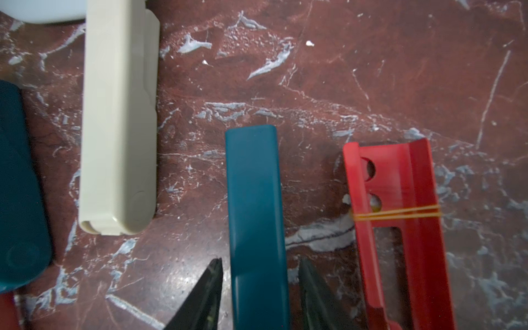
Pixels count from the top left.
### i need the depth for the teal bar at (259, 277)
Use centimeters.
Approximately 8.6 centimeters.

